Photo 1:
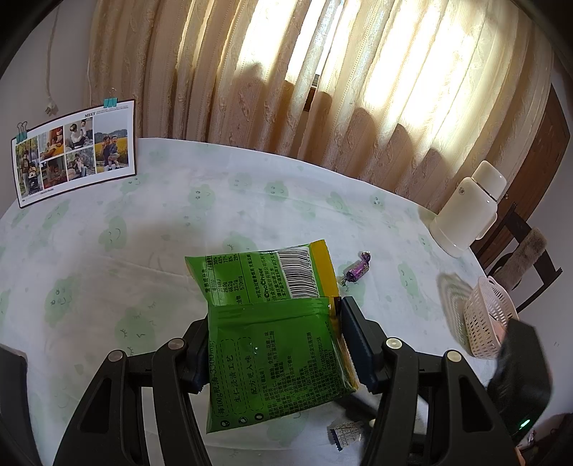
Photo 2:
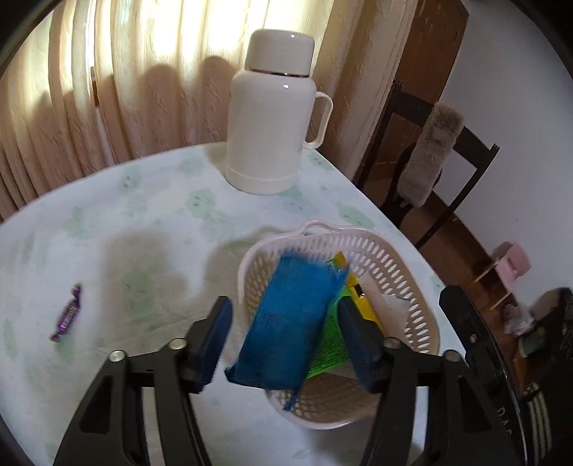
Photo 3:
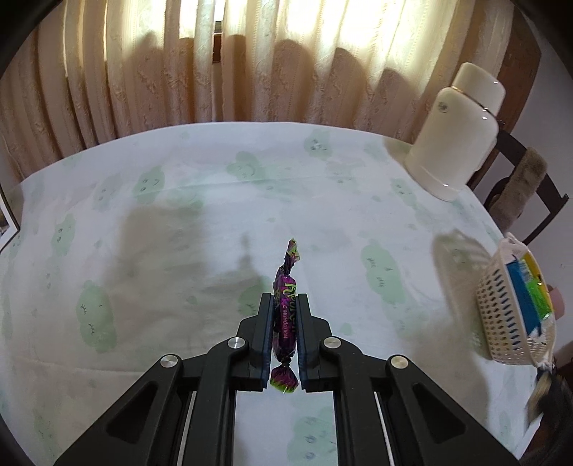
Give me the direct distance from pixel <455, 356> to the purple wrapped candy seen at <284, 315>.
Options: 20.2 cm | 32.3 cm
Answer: 20.2 cm
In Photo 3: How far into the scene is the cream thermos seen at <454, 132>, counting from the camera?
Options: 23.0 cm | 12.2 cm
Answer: 23.0 cm
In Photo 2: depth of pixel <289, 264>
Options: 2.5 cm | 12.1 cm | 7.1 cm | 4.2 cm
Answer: 12.1 cm
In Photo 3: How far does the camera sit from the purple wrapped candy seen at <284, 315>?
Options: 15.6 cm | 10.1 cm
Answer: 10.1 cm
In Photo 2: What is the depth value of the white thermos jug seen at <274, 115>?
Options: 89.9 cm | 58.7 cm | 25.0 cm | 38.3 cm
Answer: 25.0 cm
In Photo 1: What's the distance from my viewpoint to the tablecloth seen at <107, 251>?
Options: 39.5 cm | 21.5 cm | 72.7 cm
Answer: 21.5 cm
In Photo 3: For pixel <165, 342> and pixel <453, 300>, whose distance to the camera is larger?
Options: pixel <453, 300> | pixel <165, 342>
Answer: pixel <453, 300>
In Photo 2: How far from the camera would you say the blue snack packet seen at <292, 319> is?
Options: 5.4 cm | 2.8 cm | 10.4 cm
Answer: 10.4 cm
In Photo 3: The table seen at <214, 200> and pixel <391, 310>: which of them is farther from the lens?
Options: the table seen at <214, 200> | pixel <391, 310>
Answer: the table seen at <214, 200>
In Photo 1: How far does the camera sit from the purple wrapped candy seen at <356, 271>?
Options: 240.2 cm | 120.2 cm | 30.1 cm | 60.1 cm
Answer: 30.1 cm
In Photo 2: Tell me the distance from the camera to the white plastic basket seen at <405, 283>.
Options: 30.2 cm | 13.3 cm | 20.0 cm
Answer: 20.0 cm
